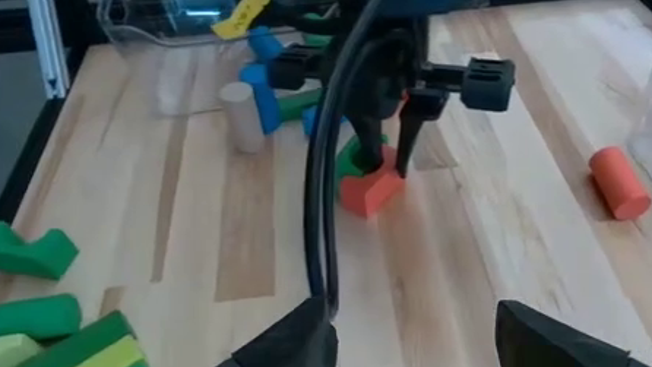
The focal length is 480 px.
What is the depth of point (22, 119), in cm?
50.4
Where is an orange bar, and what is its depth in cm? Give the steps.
Position in the image: (619, 183)
Edges: (598, 151), (637, 215)
Size in pixels = √((637 - 598)² + (215 - 151)²) = 75 px
True size ≈ 6.4 cm
Distance from the camera = focal length × true size / size in pixels = 480 × 6.4 / 75 = 41.0 cm
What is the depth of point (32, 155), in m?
0.47
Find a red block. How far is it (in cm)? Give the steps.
Position in the image: (366, 192)
Edges: (345, 207), (394, 167)
Size in pixels = √((394 - 345)² + (207 - 167)²) = 63 px
True size ≈ 5.4 cm
Distance from the camera = focal length × true size / size in pixels = 480 × 5.4 / 63 = 41.1 cm
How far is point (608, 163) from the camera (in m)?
0.41
